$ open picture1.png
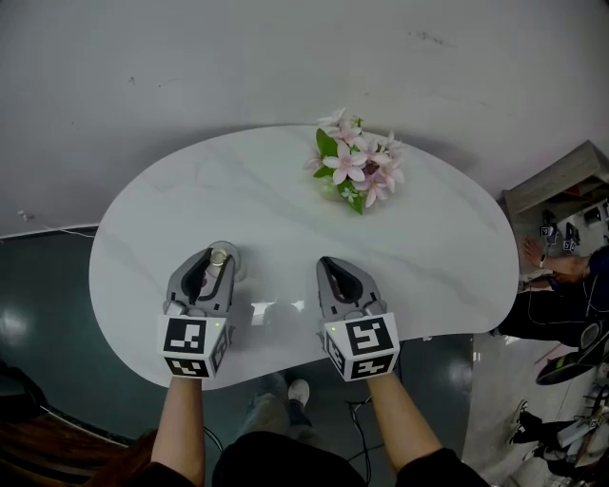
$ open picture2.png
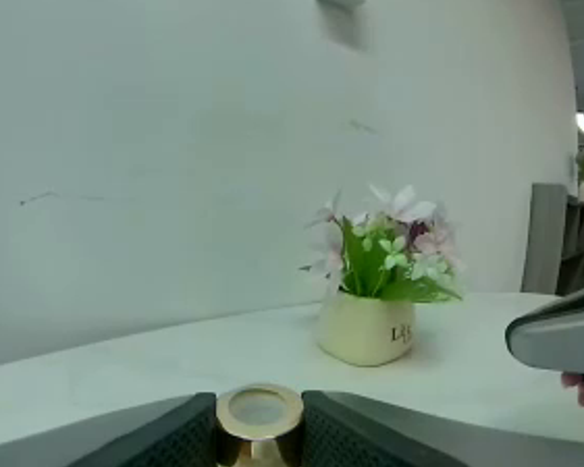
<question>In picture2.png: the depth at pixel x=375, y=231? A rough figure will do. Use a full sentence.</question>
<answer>Pixel x=375, y=231 sits 297 mm from the camera.</answer>
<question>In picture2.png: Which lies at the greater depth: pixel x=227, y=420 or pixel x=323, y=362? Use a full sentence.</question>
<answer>Depth comparison of pixel x=227, y=420 and pixel x=323, y=362: the farther is pixel x=323, y=362.</answer>
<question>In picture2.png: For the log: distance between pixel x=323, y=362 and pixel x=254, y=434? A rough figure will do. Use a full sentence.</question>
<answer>The real-world distance between pixel x=323, y=362 and pixel x=254, y=434 is approximately 267 mm.</answer>
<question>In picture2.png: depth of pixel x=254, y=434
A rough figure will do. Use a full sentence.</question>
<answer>Looking through the camera, pixel x=254, y=434 is about 86 mm away.</answer>
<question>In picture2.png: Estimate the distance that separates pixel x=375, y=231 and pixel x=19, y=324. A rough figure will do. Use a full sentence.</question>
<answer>A straight line from pixel x=375, y=231 to pixel x=19, y=324 would be 426 mm long.</answer>
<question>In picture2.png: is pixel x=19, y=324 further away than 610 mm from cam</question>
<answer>no</answer>
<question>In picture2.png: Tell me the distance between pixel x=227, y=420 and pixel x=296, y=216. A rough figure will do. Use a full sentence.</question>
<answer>The vector from pixel x=227, y=420 to pixel x=296, y=216 has a length of 413 mm.</answer>
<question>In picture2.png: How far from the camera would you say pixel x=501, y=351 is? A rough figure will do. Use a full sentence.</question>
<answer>Pixel x=501, y=351 lies at roughly 362 mm from the camera.</answer>
